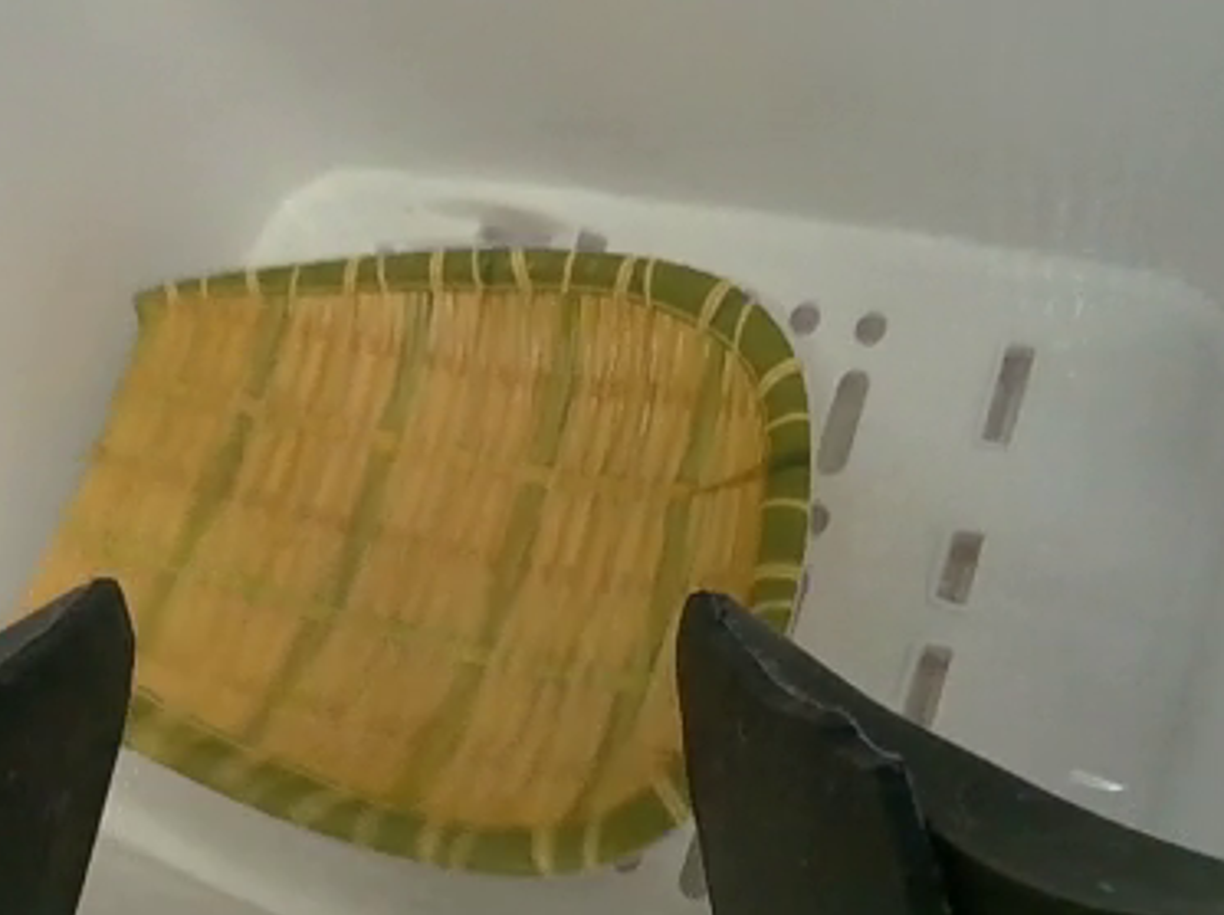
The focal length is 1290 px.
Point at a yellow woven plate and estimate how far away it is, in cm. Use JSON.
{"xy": [405, 503], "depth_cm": 35.2}
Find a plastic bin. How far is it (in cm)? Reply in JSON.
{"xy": [1048, 50], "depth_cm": 28.1}
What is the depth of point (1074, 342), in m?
0.329
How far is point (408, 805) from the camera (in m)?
0.315
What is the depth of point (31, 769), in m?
0.116
